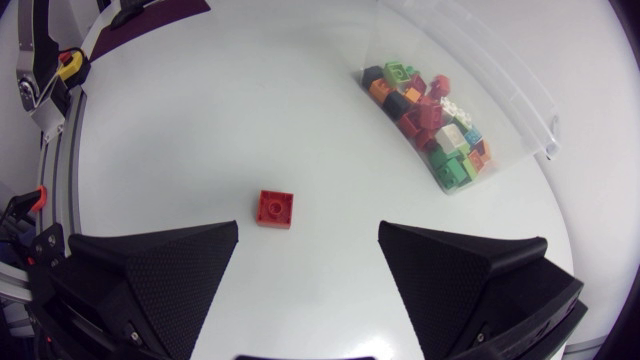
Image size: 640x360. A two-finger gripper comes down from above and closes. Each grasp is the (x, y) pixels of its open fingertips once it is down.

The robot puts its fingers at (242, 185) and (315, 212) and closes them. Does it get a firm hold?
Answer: Yes

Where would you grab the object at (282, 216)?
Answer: [[248, 209], [301, 215]]

